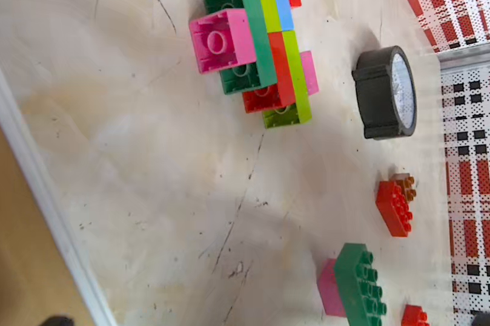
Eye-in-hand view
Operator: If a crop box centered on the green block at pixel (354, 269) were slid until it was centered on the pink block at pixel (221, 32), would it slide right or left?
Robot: left
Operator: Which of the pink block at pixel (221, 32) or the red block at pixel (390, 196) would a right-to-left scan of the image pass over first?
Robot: the red block
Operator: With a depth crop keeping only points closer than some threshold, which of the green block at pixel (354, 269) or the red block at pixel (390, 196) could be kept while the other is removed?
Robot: the green block
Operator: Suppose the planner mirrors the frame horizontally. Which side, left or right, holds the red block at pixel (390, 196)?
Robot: left
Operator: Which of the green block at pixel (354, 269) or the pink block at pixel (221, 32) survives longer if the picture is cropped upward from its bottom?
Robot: the pink block
